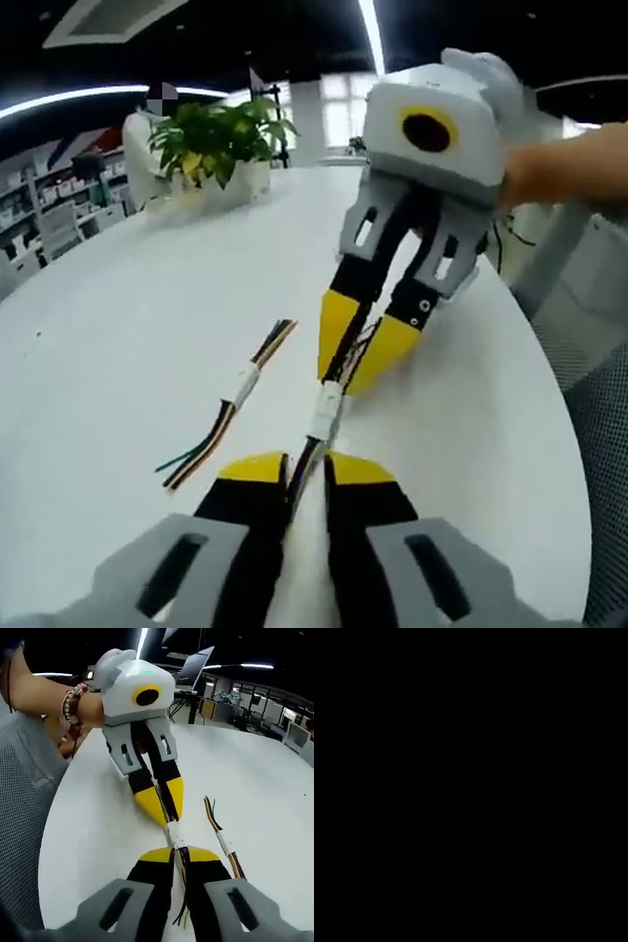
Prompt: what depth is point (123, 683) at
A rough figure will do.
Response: 10 cm

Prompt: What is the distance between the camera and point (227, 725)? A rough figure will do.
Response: 396 cm

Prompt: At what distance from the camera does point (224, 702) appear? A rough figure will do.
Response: 411 cm

